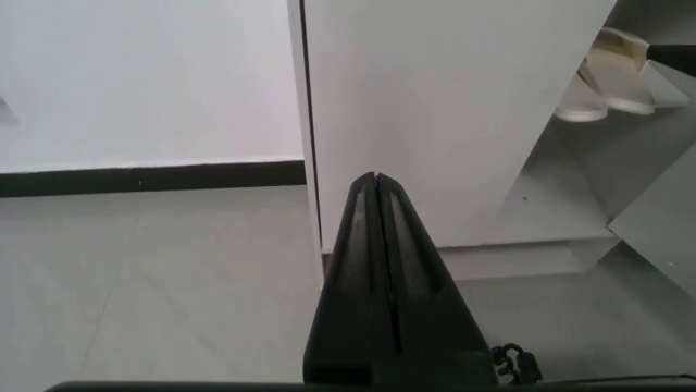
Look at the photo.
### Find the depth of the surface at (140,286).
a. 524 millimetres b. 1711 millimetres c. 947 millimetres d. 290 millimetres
a. 524 millimetres

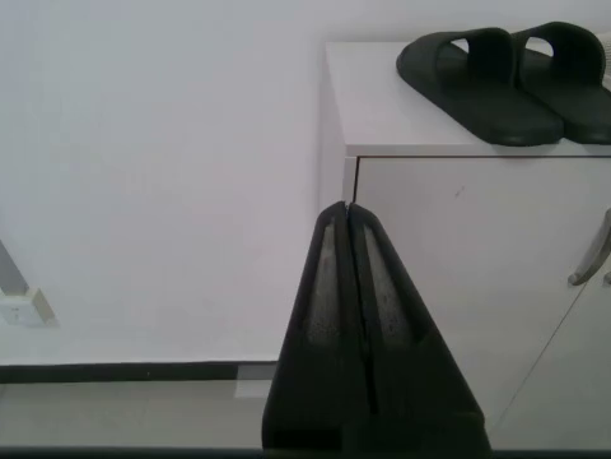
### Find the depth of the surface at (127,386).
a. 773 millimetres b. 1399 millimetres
a. 773 millimetres

